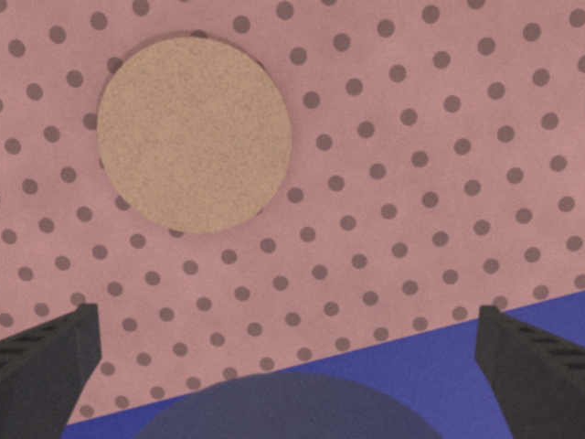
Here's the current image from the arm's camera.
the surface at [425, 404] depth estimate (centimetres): 34.1
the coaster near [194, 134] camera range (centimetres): 30.2
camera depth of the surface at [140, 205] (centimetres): 31.3
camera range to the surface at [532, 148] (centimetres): 29.8
